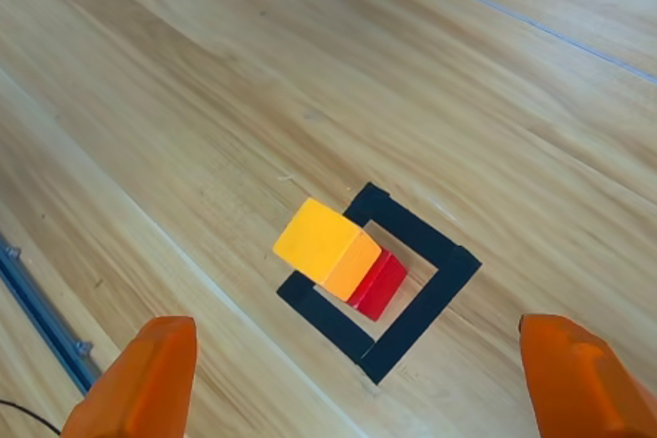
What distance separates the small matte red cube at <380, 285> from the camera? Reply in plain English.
The z-distance from the camera to the small matte red cube at <380, 285> is 34.7 cm.
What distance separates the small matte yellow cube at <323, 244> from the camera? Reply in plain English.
The z-distance from the camera to the small matte yellow cube at <323, 244> is 30.9 cm.
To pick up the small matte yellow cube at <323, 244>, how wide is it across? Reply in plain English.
The small matte yellow cube at <323, 244> has a width of 3.8 cm.
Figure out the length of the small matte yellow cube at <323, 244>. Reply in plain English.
The longest side of the small matte yellow cube at <323, 244> is approximately 5.3 cm.
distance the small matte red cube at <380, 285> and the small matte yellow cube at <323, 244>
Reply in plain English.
Measured point to point, the small matte red cube at <380, 285> and the small matte yellow cube at <323, 244> are 5.5 cm apart.
